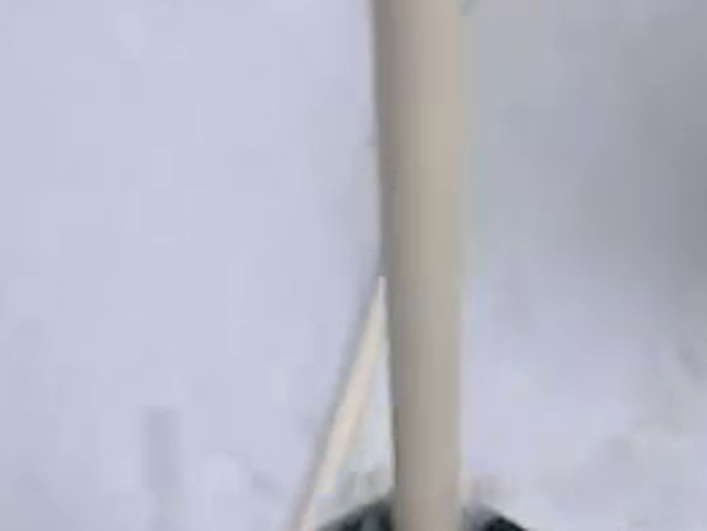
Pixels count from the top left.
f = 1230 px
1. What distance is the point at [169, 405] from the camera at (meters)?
Approximately 0.270 m
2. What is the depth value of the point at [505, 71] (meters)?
Approximately 0.264 m
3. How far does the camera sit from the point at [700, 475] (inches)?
Approximately 9.6 in
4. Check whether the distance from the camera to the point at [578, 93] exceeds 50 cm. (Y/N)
N
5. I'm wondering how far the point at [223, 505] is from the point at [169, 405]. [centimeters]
Approximately 2.5 cm
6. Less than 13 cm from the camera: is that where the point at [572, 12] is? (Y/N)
N
